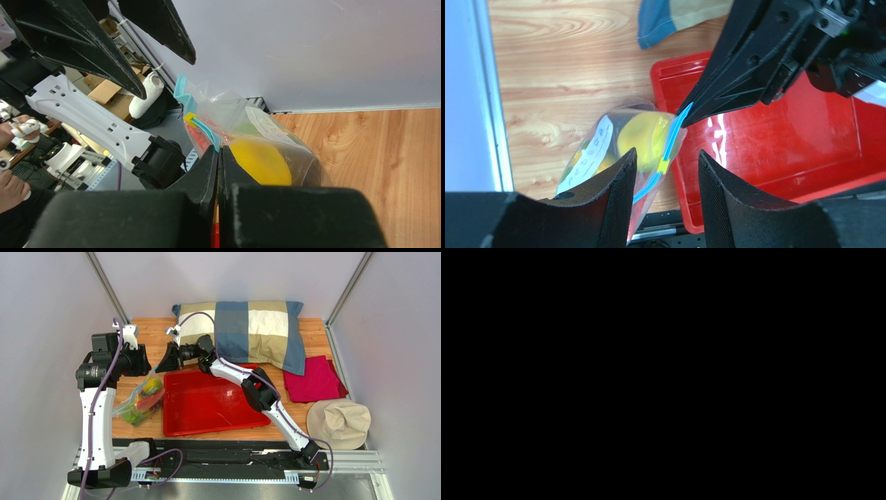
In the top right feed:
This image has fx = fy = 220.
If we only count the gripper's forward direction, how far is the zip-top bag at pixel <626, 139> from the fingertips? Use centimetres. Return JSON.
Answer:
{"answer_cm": 7.0}
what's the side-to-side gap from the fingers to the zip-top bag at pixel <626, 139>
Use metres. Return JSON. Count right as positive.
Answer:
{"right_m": -0.047}
